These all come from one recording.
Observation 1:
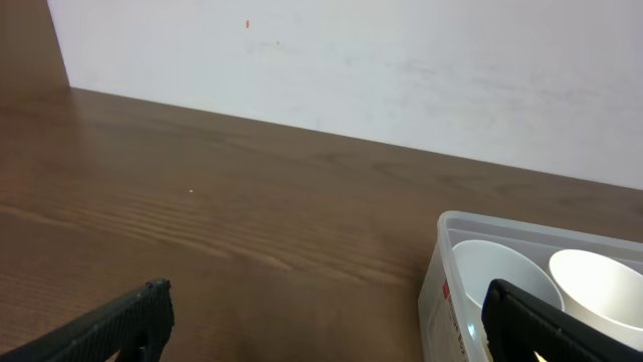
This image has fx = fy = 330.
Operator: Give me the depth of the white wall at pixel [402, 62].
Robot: Approx. 51.3 centimeters
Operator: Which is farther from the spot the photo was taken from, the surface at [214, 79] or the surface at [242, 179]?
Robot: The surface at [214, 79]
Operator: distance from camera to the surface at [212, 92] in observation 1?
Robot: Approx. 58.3 centimeters
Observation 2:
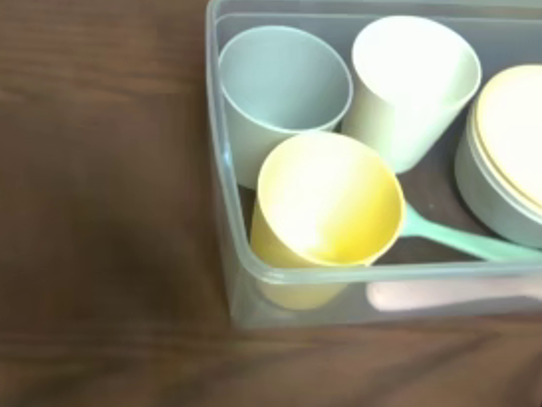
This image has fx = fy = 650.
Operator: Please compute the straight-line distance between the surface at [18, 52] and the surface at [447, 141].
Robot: Approx. 31.2 centimeters
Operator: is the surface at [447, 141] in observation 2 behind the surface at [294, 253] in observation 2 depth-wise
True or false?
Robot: True
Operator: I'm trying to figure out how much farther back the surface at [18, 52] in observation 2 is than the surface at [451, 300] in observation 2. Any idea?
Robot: Approx. 6.9 centimeters
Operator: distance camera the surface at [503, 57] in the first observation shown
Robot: Approx. 49.3 centimeters
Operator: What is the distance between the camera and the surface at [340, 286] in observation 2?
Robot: Approx. 31.2 centimeters
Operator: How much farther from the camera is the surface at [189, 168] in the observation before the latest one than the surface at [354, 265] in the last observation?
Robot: 13.9 centimeters
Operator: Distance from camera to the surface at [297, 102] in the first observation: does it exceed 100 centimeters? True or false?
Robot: False
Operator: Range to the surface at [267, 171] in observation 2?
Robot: Approx. 32.5 centimeters
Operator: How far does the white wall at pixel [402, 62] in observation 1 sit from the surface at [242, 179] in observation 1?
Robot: Approx. 30.7 centimeters
